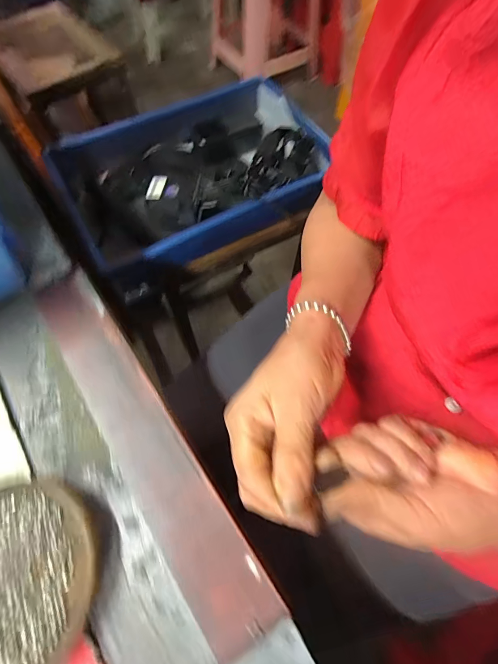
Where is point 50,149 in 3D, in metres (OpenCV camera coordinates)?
(-0.302, -0.278, 0.528)

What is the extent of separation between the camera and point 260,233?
577 millimetres

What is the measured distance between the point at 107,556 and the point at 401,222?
0.956 ft

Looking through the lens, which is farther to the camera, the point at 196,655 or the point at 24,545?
the point at 24,545

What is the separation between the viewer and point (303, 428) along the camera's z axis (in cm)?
20.8

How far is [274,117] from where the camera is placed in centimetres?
63.1

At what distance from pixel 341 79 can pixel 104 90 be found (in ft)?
2.982

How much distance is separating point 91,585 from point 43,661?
0.131 ft

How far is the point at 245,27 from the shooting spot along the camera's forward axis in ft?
4.511

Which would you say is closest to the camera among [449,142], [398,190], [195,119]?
[449,142]

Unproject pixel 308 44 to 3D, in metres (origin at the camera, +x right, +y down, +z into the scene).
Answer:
(0.237, -1.134, 1.335)

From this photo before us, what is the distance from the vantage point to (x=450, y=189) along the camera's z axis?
18.9 centimetres

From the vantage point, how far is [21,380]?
294 mm

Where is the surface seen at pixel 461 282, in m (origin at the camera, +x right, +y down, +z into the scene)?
(0.130, -0.031, 0.210)

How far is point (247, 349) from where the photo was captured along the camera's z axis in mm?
465

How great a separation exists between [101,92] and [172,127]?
696 mm

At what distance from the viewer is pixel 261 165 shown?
0.581 metres

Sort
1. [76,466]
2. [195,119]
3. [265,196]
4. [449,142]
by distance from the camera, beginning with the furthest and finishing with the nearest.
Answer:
[195,119] → [265,196] → [76,466] → [449,142]

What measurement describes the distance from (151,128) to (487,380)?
59.1 cm

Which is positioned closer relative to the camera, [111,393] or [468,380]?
[468,380]

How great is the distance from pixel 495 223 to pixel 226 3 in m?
1.939

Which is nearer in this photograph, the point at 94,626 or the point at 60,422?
the point at 94,626

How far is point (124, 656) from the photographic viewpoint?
8.64 inches
